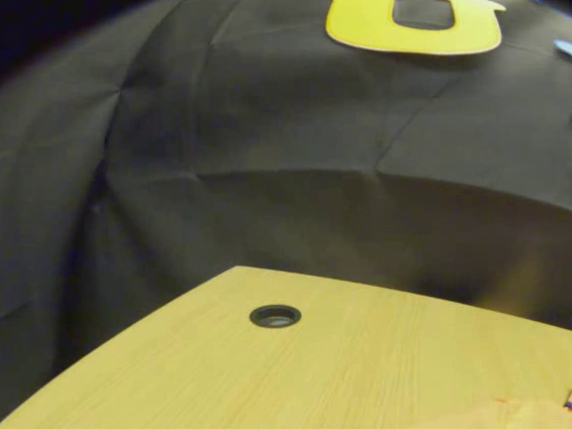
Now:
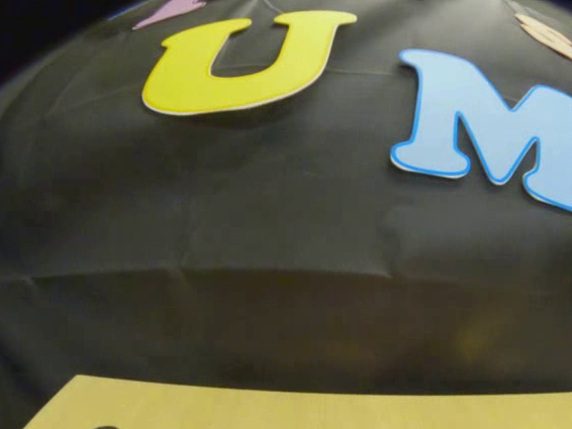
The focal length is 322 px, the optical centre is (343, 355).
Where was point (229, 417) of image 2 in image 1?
[421, 316]
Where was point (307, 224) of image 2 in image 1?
[507, 154]
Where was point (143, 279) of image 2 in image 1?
[331, 179]
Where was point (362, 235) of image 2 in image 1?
[555, 174]
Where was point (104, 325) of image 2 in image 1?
[273, 223]
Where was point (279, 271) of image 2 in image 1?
[479, 190]
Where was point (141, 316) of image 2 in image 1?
[322, 216]
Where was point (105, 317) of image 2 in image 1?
[276, 214]
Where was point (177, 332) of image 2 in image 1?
[360, 236]
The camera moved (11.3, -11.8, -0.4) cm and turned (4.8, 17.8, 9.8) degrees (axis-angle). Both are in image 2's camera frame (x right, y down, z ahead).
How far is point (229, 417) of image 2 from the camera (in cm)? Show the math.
Match in image 1: (421, 316)
Lens distortion: too large to triangulate
Depth by eye ≈ 39.6 cm
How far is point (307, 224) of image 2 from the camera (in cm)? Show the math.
Match in image 1: (507, 154)
Lens distortion: too large to triangulate
Depth by eye ≈ 41.4 cm
